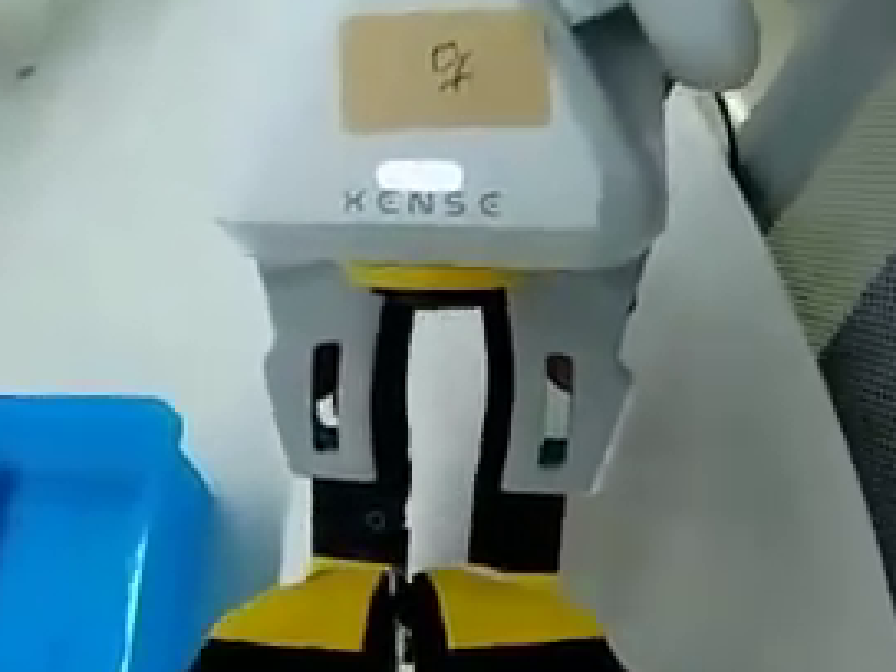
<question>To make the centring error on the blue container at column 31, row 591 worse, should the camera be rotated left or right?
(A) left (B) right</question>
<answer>B</answer>
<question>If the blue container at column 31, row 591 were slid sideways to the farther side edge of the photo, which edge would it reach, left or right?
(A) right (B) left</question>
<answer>A</answer>
